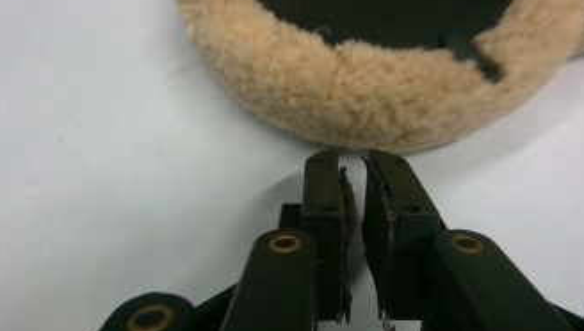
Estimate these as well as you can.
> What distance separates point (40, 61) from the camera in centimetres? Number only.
14.5
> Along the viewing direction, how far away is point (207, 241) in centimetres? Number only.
11.2
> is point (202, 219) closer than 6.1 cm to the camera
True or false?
false
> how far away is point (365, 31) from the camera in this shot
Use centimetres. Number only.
10.9
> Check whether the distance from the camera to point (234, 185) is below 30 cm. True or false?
true
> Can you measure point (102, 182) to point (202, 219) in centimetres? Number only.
3.4
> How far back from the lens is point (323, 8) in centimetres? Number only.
11.4
